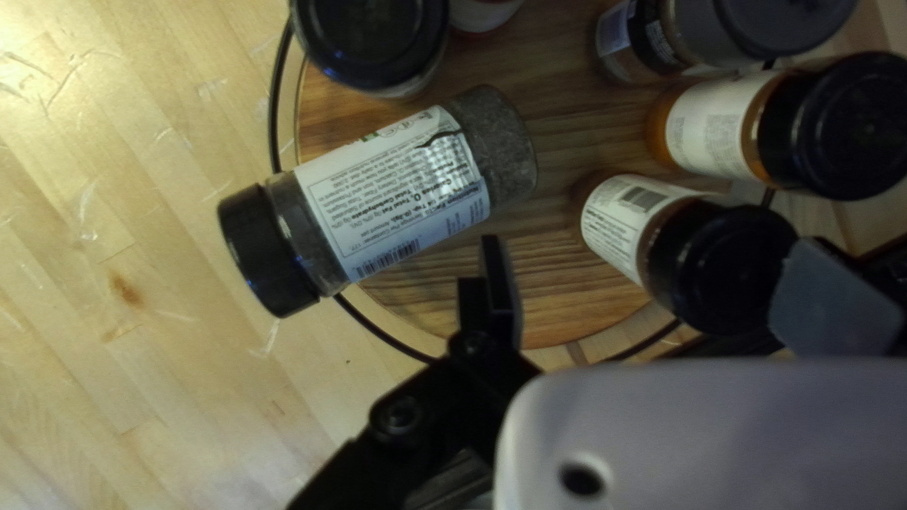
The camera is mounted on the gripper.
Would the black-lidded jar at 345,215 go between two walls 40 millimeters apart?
No.

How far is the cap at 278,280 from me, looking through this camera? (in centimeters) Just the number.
19

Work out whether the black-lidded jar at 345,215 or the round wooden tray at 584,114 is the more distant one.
round wooden tray

